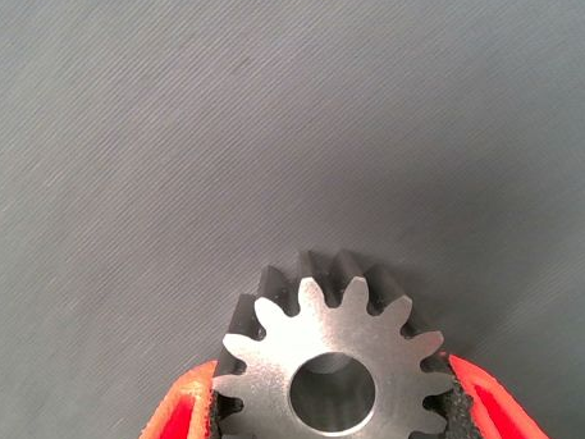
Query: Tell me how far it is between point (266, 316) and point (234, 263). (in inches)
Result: 1.1
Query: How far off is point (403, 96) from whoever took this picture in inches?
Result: 4.1
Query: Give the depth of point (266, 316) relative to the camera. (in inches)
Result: 3.2
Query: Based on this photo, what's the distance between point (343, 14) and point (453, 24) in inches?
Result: 0.9
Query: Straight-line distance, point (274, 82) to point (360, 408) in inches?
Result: 2.6
